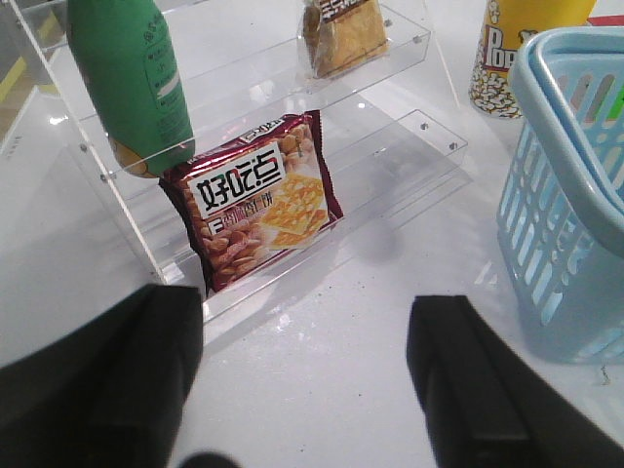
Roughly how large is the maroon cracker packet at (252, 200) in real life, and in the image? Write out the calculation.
Actual size ≈ 13.5 cm
Edge pixels: (187, 232), (325, 166)
Apparent size = √((325 - 187)² + (232 - 166)²) = 153 px
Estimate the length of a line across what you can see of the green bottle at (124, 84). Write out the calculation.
Actual size ≈ 6.2 cm
Edge pixels: (89, 93), (178, 72)
Apparent size = √((178 - 89)² + (93 - 72)²) = 91 px
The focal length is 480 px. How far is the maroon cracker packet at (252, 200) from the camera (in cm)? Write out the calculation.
Depth = focal length · actual size / apparent size = 480 · 13.5 / 153 = 42.4 cm
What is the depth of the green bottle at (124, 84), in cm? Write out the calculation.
Depth = focal length · actual size / apparent size = 480 · 6.2 / 91 = 32.7 cm
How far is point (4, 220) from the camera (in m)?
0.494
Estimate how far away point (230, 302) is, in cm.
42.7
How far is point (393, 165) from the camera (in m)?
0.547
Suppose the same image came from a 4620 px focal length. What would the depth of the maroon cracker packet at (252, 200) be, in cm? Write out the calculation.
Depth = focal length · actual size / apparent size = 4620 · 13.5 / 153 = 407.6 cm
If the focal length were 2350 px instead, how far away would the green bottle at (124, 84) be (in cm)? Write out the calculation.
Depth = focal length · actual size / apparent size = 2350 · 6.2 / 91 = 160.1 cm
